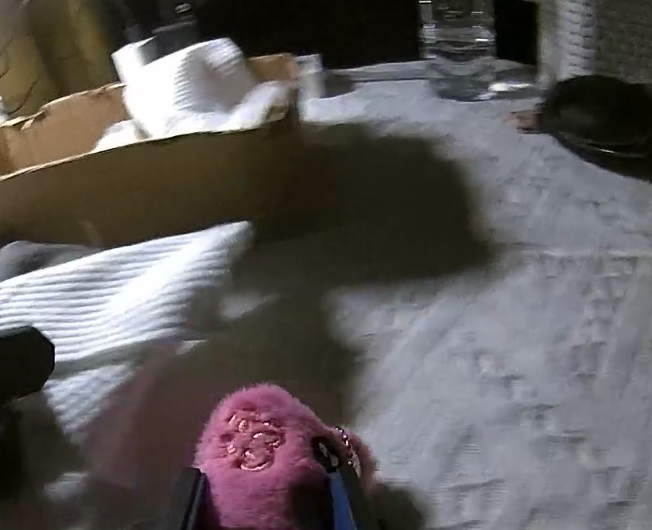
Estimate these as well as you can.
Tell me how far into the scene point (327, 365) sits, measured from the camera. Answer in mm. Around 184 mm.
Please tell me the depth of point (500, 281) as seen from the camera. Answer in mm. Close to 211 mm.
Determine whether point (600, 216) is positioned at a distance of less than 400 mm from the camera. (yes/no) yes
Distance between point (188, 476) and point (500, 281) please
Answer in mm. The distance is about 160 mm.
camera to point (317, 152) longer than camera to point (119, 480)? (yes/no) yes
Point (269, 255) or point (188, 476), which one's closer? Point (188, 476) is closest.
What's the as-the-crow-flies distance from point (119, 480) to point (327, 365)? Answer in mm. roughly 89 mm
